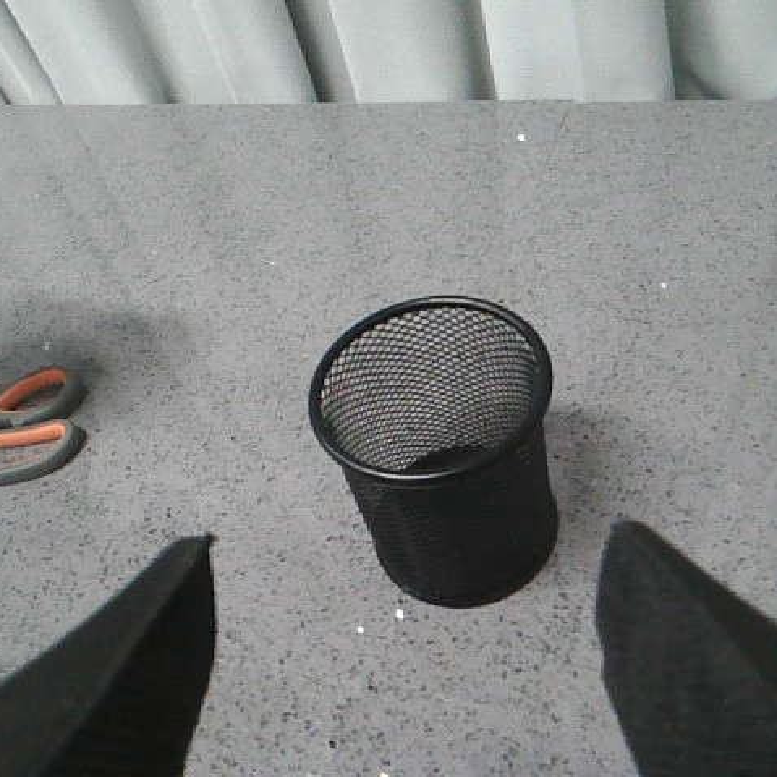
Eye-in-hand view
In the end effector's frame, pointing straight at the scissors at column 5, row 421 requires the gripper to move down.
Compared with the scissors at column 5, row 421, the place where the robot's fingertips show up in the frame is lower.
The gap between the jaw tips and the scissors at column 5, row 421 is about 40.4 cm.
